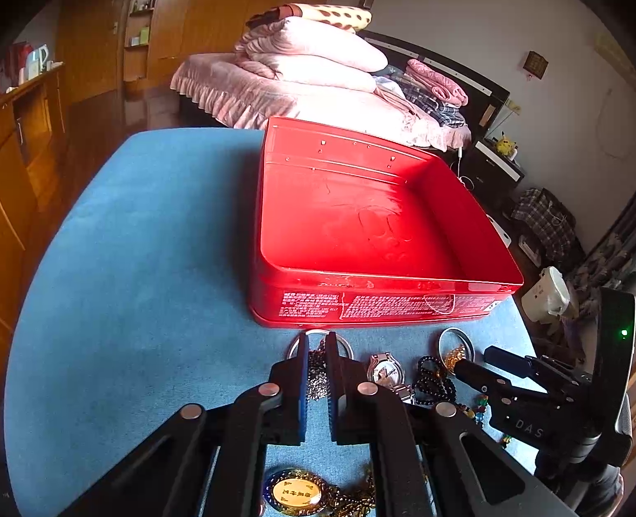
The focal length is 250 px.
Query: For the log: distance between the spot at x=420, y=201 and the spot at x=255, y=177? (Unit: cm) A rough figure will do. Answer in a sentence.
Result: A straight line from the spot at x=420, y=201 to the spot at x=255, y=177 would be 24 cm long.
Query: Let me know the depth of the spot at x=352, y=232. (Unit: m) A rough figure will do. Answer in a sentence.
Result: From where the picture was taken, the spot at x=352, y=232 is about 0.26 m away.
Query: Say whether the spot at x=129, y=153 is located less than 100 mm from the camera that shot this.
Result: Nope
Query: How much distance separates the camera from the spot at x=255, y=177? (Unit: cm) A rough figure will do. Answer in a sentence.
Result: The camera is separated from the spot at x=255, y=177 by 28 cm.
